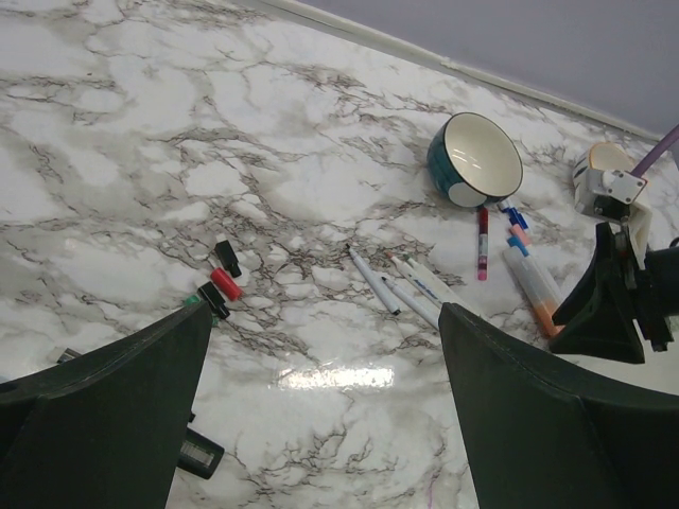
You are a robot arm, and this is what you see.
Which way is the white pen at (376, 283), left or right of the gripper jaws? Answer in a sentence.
From the hand's current position, the white pen at (376, 283) is to the right.
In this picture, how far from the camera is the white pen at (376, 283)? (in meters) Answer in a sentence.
The scene depth at the white pen at (376, 283) is 0.422 meters.
